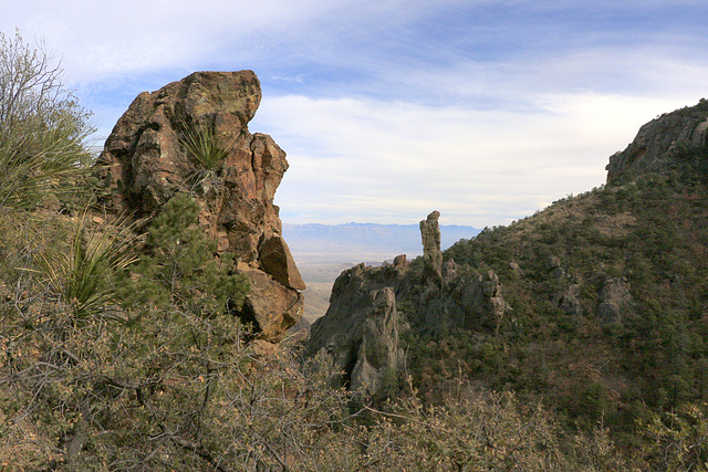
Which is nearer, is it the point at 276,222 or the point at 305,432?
the point at 305,432

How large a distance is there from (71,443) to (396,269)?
3802 cm

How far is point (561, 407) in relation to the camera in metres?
25.7

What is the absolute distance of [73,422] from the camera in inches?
198

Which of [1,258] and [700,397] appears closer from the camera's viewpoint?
[1,258]

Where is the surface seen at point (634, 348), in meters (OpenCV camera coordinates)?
(19.06, 7.67, 27.45)

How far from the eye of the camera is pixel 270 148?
32.7 ft

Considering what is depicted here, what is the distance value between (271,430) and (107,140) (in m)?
7.60

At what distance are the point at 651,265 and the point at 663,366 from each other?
31.7 feet

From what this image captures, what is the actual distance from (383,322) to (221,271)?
23745 millimetres

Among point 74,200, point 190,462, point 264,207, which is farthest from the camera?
point 264,207

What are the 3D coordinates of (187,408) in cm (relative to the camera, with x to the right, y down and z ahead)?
(-221, 229, 536)

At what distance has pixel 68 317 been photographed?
209 inches

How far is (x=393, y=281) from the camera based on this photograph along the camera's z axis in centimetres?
4141

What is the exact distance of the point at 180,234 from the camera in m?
7.38

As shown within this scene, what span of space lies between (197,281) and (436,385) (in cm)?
2540

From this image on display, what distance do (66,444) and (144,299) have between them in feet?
6.87

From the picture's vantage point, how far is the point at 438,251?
37469mm

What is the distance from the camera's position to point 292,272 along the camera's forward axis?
9328mm

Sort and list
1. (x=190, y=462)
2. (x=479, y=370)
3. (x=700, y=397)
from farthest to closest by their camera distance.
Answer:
1. (x=479, y=370)
2. (x=700, y=397)
3. (x=190, y=462)

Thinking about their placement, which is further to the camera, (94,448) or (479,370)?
(479,370)

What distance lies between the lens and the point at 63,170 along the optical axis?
7.46 meters

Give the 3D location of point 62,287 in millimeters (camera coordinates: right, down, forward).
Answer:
(-4006, 715, 5551)
